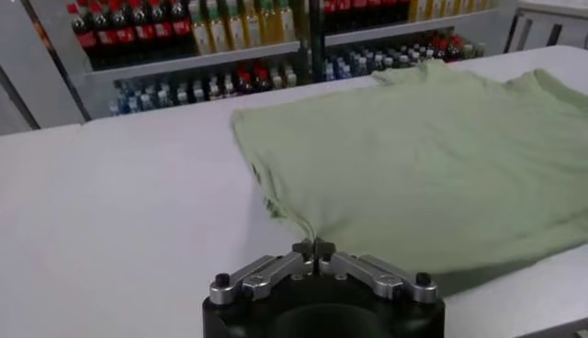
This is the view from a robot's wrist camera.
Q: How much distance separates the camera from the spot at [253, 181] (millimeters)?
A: approx. 446 millimetres
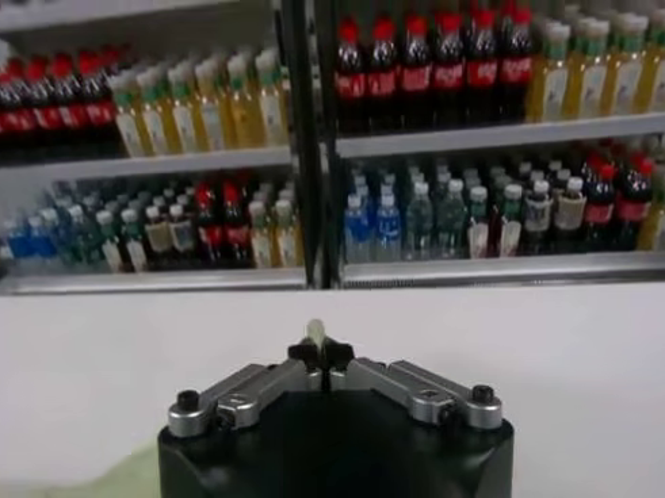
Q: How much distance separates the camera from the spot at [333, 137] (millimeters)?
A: approx. 1039 millimetres
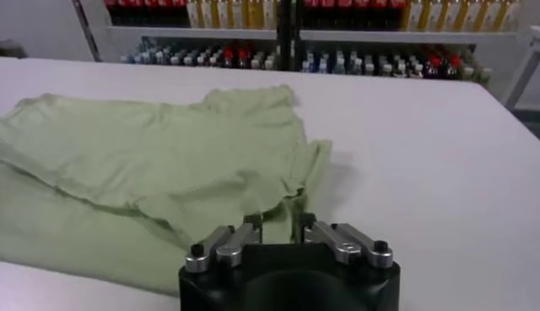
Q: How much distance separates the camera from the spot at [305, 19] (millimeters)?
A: approx. 1251 millimetres
